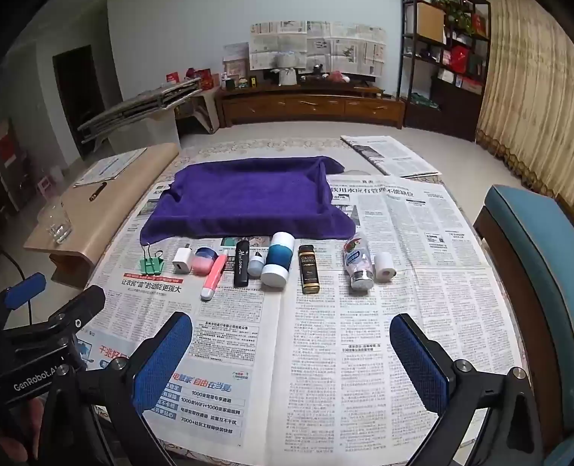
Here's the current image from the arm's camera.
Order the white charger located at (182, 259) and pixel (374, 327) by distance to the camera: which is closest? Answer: pixel (374, 327)
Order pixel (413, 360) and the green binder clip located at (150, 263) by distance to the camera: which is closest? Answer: pixel (413, 360)
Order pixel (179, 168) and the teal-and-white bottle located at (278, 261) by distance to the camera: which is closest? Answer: teal-and-white bottle located at (278, 261)
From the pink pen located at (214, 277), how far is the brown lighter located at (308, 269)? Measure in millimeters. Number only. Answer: 135
